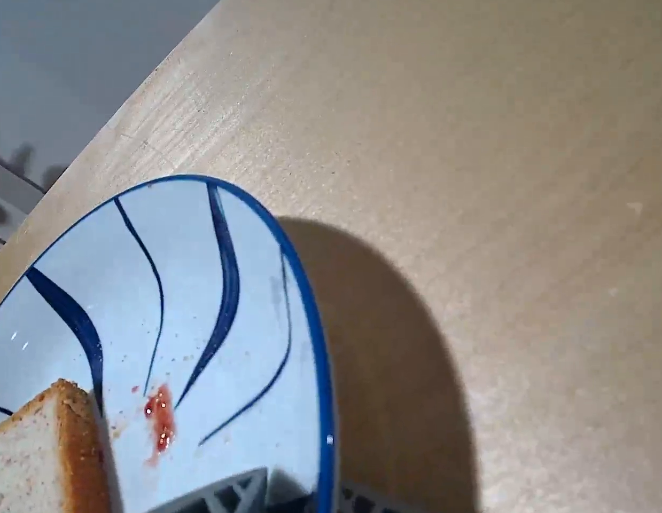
Of the plate near (135, 278) and the spot at pixel (622, 402), the camera is farther from the plate near (135, 278).
The spot at pixel (102, 157) has a depth from the camera of 0.32 m.
From where the picture was taken, the spot at pixel (26, 92) is about 1.46 m away.
The estimated depth of the spot at pixel (476, 263) from the camera is 0.12 m.
Measured from the camera, the spot at pixel (162, 393) is 0.15 m away.
The camera sees the spot at pixel (577, 131) at a depth of 0.13 m.
